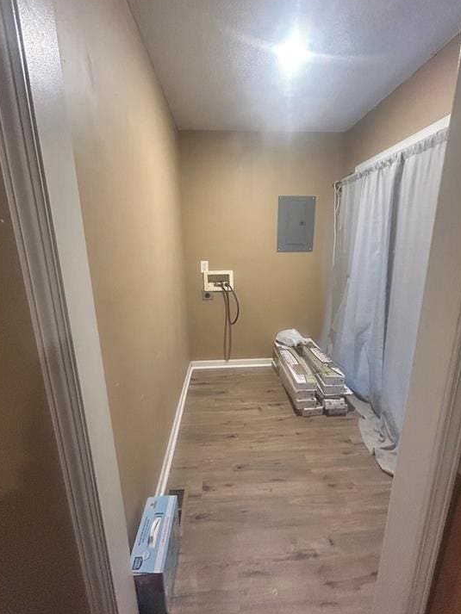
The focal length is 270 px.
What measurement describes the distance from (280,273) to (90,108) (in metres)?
2.29

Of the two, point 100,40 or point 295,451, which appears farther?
point 295,451

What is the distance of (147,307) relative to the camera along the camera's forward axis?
4.65 ft

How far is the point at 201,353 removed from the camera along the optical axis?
10.1 ft

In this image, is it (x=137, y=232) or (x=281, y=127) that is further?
(x=281, y=127)

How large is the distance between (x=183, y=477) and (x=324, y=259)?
236 centimetres

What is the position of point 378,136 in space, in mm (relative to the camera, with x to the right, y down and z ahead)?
(1163, -1336, 2079)

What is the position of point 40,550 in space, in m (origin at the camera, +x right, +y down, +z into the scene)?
(-0.49, 0.63, 0.72)

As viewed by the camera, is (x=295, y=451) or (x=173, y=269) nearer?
(x=295, y=451)

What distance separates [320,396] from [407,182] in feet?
5.48

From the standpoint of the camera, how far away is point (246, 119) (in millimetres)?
2293

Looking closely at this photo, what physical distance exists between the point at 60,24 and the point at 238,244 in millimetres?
2181

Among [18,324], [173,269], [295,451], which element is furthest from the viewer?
[173,269]

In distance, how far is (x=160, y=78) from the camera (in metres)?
1.72

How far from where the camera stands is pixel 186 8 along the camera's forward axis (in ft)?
3.87

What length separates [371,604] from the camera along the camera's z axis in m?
1.00

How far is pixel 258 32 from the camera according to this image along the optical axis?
1.30 m

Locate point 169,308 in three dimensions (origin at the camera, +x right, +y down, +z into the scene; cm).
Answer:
(-44, 1, 198)

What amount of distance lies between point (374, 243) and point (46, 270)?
6.94 feet

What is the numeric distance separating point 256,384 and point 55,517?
2.14 m

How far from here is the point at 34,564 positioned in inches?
29.0

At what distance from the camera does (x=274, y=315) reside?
3009mm

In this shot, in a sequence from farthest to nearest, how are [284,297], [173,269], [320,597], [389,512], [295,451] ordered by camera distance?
[284,297]
[173,269]
[295,451]
[320,597]
[389,512]
